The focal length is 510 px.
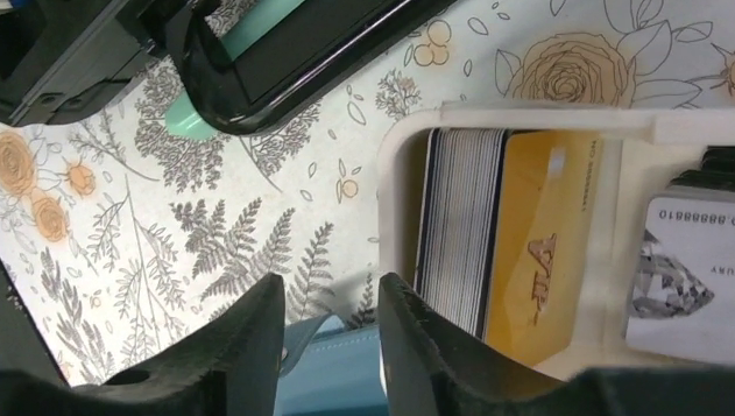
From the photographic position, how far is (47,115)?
0.22 m

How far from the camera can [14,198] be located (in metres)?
0.29

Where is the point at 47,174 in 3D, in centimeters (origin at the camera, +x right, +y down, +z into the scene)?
(-18.7, -2.0, 28.0)

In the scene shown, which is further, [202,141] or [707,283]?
[202,141]

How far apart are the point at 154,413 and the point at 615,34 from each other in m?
0.18

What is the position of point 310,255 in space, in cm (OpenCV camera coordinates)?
(-2.7, 2.2, 23.3)

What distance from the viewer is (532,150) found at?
151 mm

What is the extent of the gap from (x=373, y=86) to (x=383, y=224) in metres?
0.08

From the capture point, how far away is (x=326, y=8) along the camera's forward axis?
0.15m

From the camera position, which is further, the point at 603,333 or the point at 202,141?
the point at 202,141

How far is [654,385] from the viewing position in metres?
0.03

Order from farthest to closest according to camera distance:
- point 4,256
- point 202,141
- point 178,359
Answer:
point 4,256, point 202,141, point 178,359

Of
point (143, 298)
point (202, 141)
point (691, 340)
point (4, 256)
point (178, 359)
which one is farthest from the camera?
point (4, 256)

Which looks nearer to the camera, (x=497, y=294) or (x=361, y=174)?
(x=497, y=294)

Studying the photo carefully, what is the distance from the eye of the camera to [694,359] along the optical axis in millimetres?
173

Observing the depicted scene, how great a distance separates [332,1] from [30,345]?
12.17 inches

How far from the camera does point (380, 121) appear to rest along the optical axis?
0.687 ft

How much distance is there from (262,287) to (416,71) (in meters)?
0.12

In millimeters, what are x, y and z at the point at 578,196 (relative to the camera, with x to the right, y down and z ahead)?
(71, -4, 175)

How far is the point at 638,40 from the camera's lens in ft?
0.58

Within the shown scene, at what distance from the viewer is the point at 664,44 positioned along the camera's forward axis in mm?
173

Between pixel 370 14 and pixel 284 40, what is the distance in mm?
30

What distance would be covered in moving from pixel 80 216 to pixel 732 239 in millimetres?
300
